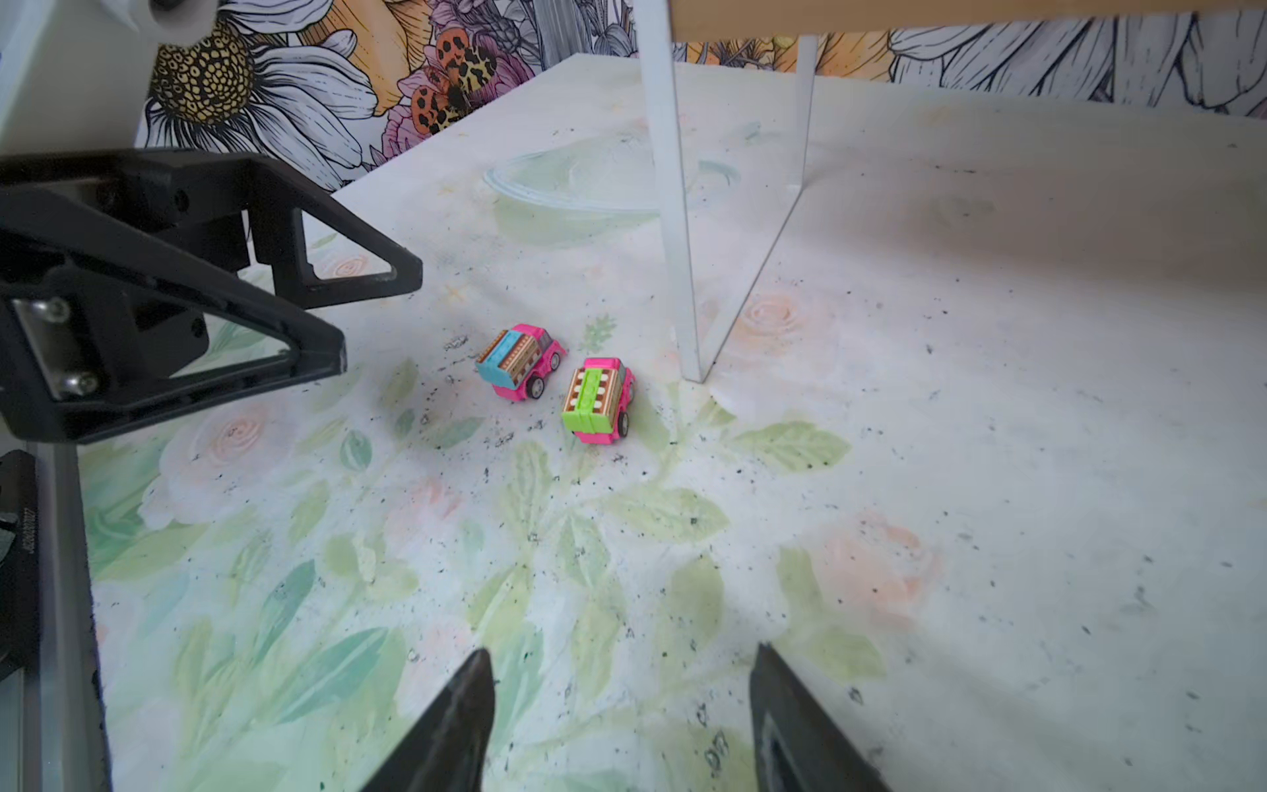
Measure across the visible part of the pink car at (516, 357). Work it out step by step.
Real size ≈ 3.7 cm
Edges: (496, 338), (544, 383)
Size in the image = √((544 - 496)² + (383 - 338)²) = 66 px
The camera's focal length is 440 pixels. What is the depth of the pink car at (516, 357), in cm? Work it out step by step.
Depth = focal length · real size / size in the image = 440 · 3.7 / 66 = 24.7 cm
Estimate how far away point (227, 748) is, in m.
0.19
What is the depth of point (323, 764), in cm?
18.2
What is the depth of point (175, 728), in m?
0.20
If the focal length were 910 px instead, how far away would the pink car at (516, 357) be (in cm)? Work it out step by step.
Depth = focal length · real size / size in the image = 910 · 3.7 / 66 = 51.0 cm
